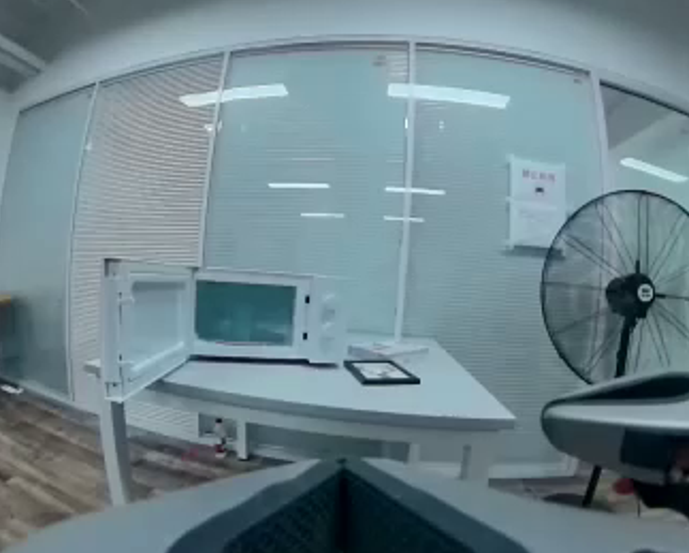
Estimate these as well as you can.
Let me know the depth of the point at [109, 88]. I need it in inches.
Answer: 73in.
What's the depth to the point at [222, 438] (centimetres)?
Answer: 158cm.
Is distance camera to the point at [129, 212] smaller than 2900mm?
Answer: Yes.
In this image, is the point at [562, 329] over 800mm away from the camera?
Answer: Yes.
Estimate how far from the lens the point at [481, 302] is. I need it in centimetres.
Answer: 153cm.
